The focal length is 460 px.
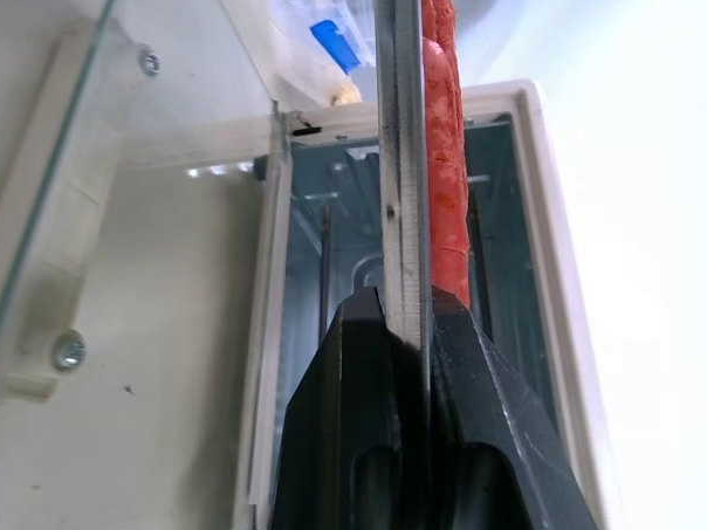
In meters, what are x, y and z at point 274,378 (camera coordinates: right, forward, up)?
(-0.044, 0.261, -0.064)

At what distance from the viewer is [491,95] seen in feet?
0.99

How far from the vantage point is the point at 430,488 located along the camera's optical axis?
0.06 metres

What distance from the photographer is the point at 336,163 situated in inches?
13.63

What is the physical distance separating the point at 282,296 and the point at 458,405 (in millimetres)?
232

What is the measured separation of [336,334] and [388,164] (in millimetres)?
26

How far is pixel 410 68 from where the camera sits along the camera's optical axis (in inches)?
2.62

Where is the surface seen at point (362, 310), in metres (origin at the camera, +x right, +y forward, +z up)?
(0.001, 0.074, -0.007)

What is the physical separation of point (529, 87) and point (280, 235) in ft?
0.60

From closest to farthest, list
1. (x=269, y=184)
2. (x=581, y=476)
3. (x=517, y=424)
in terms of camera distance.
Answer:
(x=517, y=424) < (x=581, y=476) < (x=269, y=184)

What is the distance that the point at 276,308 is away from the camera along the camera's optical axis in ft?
0.90

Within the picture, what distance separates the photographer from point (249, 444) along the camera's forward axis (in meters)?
0.24

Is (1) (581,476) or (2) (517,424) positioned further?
(1) (581,476)

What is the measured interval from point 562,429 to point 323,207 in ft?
0.81

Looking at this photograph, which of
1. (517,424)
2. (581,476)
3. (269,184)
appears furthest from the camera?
(269,184)

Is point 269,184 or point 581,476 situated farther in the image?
point 269,184

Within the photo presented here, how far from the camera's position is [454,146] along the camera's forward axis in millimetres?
121

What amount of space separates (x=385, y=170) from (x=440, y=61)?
0.07 m

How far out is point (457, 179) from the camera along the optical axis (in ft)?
0.39

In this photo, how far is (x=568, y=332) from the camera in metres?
0.23

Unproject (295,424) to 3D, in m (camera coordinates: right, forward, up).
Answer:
(-0.008, 0.060, -0.021)
